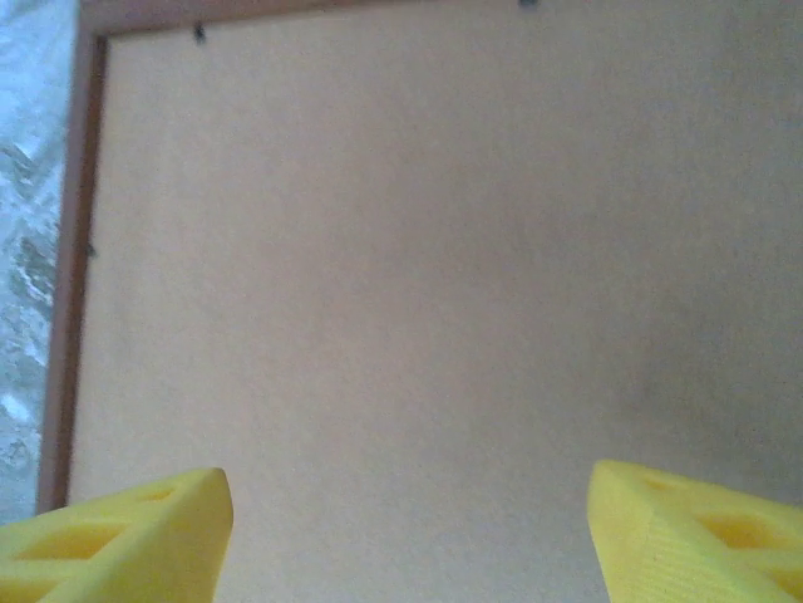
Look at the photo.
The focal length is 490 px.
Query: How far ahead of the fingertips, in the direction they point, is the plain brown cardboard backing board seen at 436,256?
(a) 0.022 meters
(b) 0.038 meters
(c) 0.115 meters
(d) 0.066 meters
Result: (d)
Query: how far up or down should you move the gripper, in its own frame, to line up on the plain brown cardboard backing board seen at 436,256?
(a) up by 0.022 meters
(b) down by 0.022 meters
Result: (a)
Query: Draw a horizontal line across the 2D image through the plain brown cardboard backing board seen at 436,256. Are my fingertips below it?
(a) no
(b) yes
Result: (b)
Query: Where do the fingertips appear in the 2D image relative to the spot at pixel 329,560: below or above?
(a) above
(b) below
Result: (a)
